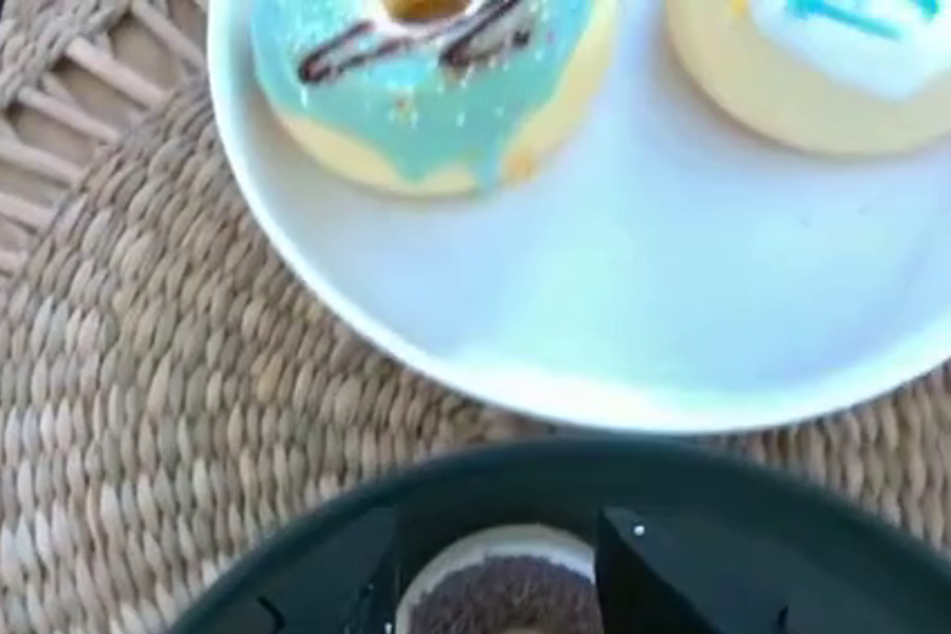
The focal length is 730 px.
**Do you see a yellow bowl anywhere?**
Nope.

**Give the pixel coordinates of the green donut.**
(430, 81)

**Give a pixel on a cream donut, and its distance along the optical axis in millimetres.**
(878, 66), 139 millimetres

